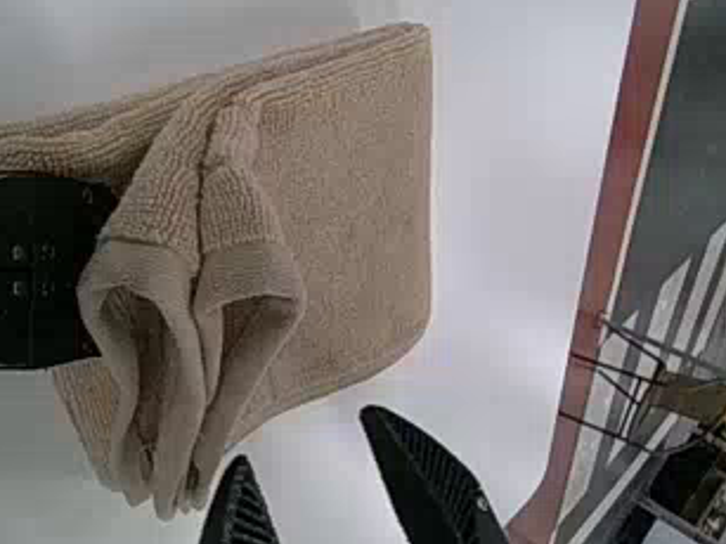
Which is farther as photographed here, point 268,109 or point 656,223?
point 656,223

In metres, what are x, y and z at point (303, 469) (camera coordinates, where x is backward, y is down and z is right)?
(-0.347, 0.135, -0.041)

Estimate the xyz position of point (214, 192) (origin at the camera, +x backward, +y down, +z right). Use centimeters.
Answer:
(-14.7, -2.3, -4.4)

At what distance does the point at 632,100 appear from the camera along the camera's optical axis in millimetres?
2641

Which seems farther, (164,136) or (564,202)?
(564,202)

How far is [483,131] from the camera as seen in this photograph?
0.347m

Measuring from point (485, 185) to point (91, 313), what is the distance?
0.971 ft

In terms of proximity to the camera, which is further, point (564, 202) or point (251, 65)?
point (564, 202)

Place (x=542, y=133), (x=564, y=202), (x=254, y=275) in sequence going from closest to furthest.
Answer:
(x=254, y=275) → (x=542, y=133) → (x=564, y=202)

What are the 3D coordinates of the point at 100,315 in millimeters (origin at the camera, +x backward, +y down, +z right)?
(-140, 13, -75)

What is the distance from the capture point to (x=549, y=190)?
44.3 cm

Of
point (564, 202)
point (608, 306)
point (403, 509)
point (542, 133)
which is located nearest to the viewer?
point (403, 509)

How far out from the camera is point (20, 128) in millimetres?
154

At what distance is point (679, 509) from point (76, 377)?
9365mm

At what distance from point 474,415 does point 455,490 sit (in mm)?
304

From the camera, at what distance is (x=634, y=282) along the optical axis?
369.6cm

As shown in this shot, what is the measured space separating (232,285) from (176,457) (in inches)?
2.99

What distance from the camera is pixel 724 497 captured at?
7.889 metres

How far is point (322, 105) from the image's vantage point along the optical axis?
20.1cm

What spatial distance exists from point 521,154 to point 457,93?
3.90 inches

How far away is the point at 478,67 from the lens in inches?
12.59

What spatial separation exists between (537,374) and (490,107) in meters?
0.348

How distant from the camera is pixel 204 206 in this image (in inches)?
5.74
